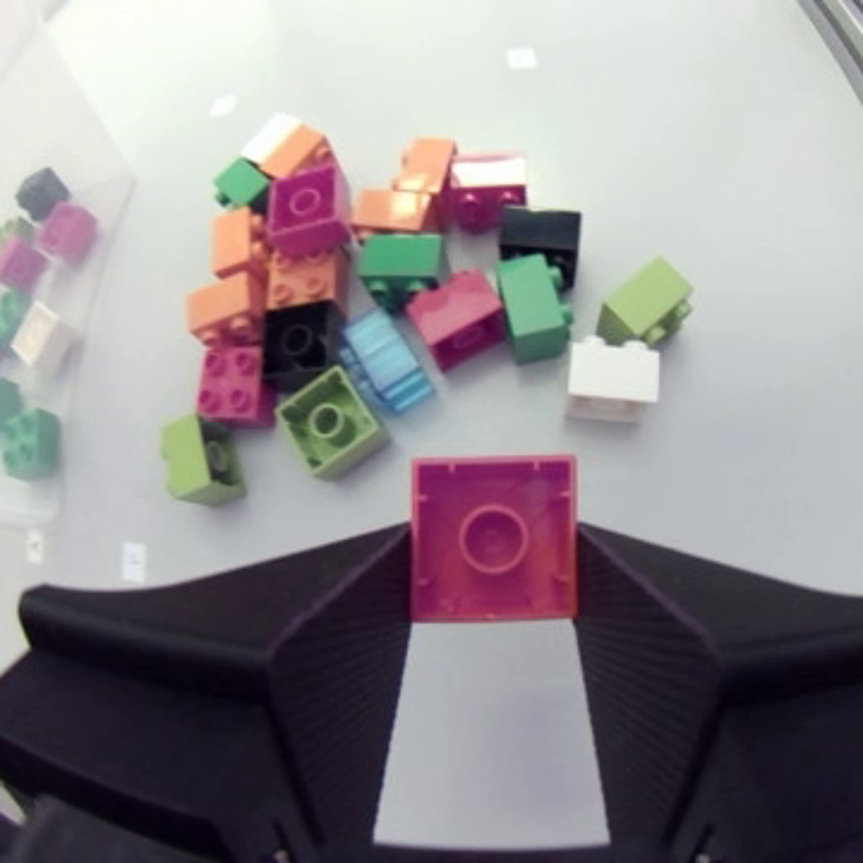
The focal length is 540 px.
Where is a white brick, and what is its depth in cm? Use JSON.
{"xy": [614, 372], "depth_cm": 18.7}
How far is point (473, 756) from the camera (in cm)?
17.7
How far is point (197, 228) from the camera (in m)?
0.261
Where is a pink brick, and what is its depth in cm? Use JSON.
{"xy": [492, 547], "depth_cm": 9.6}
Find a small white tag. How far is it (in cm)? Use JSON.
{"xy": [135, 552], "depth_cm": 21.0}
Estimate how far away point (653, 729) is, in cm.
5.4
